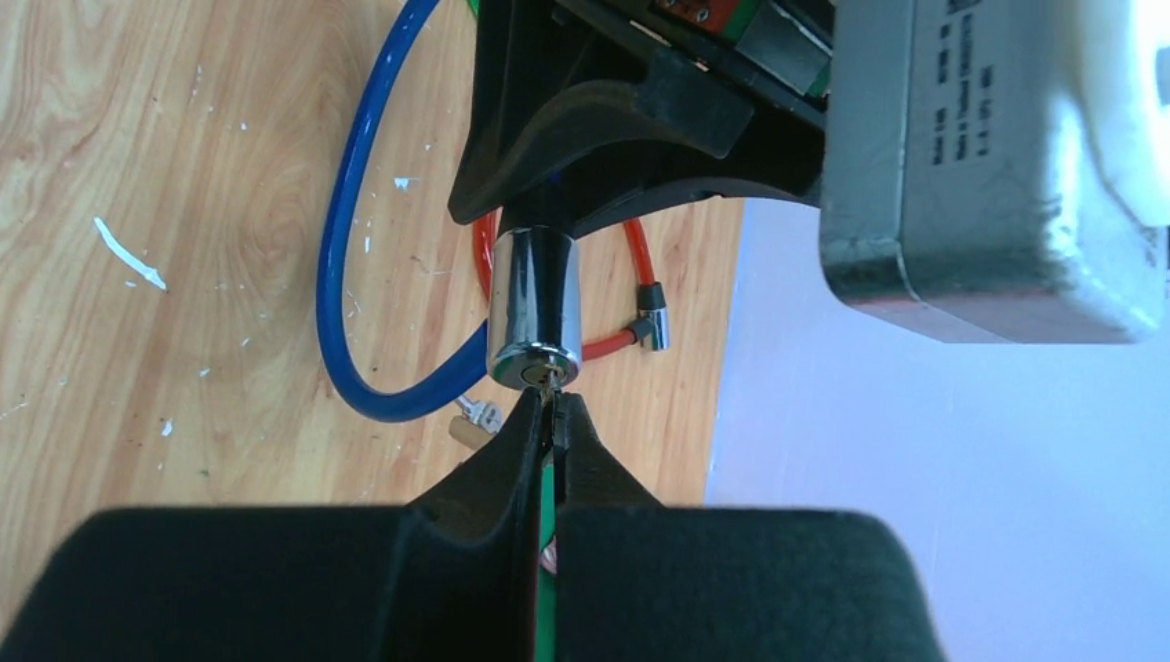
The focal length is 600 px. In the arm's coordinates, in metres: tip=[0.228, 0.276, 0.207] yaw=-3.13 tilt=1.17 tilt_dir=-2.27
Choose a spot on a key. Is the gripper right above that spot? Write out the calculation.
Key: at (552, 395)
Going straight down, the gripper lands at: (200, 350)
Offset right in the image ~ -0.008 m (as if seen from straight overhead; perspective puts the point's pixel right of the landing spot)
Offset up in the image ~ 0.005 m (as if seen from straight overhead; perspective puts the point's pixel below the landing spot)
Image right, in the arm's axes = (cos(yaw), sin(yaw)) = (cos(-3.13), sin(-3.13)) = (-1.000, -0.012)
Image up, in the arm's axes = (-sin(yaw), cos(yaw)) = (0.012, -1.000)
Move = offset right * image right + offset up * image up = -0.008 * (-1.000, -0.012) + 0.005 * (0.012, -1.000) = (0.008, -0.005) m
Goal = tip + move = (0.228, 0.276) + (0.008, -0.005) = (0.236, 0.271) m
Length of the move = sqrt(0.008**2 + (-0.005)**2) = 0.009 m
Lined up (within 0.02 m)? 0.009 < 0.02, so yes
